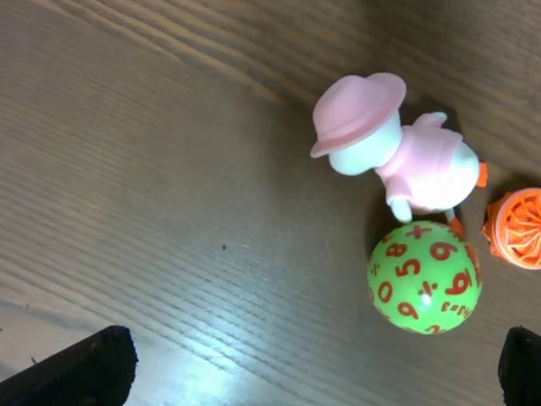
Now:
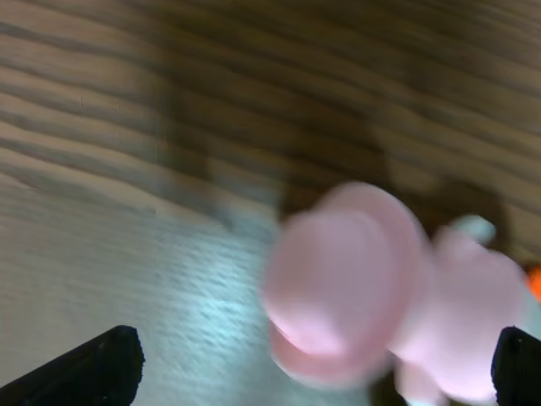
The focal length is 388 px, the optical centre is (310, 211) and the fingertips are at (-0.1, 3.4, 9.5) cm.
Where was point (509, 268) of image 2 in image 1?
[455, 135]
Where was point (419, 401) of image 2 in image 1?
[396, 198]
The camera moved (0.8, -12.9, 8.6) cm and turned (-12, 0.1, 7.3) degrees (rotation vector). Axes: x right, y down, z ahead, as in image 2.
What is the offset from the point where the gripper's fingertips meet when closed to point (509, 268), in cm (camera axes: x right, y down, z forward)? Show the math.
Match in image 1: (455, 135)
Lens distortion: small
Corrected for the turn = (455, 135) rotated by (12, -0.1, -7.3) degrees = (448, 26)
Shift in y = 26 - 268 = -242 px
Pixels from centre = 26 - 211 = -185 px
Depth = (focal length * move down - pixels from centre * move ahead) / shift = (388 * (-12.9) - (-185) * 8.6) / (-242) = (-5005.2 - (-1591)) / (-242) = -3414.2 / (-242) = 14.1 cm
Right of the camera = (x - centre x) * depth / focal length = (509 - 310) * 14.1 / 388 = 7.2 cm
Down from the camera = (y - centre y) * depth / focal length = (268 - 211) * 14.1 / 388 = 2.1 cm
From the fingertips = (right, down, depth) - fingertips = (7.2, 2.1, 14.1) - (-0.1, 3.4, 9.5) = (7.3, -1.3, 4.6) cm
Between the fingers? no
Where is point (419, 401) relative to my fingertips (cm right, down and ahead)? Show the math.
Match in image 1: (396, 198)
Lens distortion: small
Corrected for the turn = (396, 198) rotated by (12, -0.1, -7.3) degrees = (390, 104)
Shift in y = 104 - 401 = -297 px
Pixels from centre = 104 - 211 = -107 px
Depth = (focal length * move down - pixels from centre * move ahead) / shift = (388 * (-12.9) - (-107) * 8.6) / (-297) = (-5005.2 - (-920.2)) / (-297) = -4085 / (-297) = 13.8 cm
Right of the camera = (x - centre x) * depth / focal length = (419 - 310) * 13.8 / 388 = 3.9 cm
Down from the camera = (y - centre y) * depth / focal length = (401 - 211) * 13.8 / 388 = 6.8 cm
From the fingertips = (right, down, depth) - fingertips = (3.9, 6.8, 13.8) - (-0.1, 3.4, 9.5) = (4.0, 3.4, 4.3) cm
Between the fingers? no
